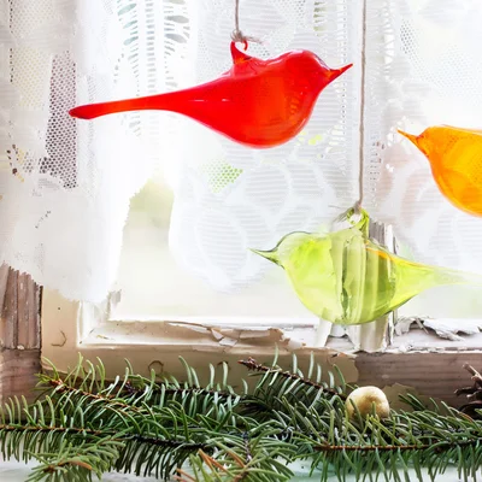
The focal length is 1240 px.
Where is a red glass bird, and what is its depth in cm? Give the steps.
Location: (242, 98)
Opposite edges: (71, 115), (351, 64)
Apparent span = √((351 - 71)² + (115 - 64)²) = 285 px
Actual span ≈ 14.5 cm
Distance = focal length × actual span / apparent span = 1240 × 14.5 / 285 = 63.1 cm
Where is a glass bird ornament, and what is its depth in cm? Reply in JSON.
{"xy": [363, 275], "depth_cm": 64.3}
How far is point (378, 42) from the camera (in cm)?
64.1
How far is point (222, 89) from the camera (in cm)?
63.4
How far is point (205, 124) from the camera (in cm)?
64.3
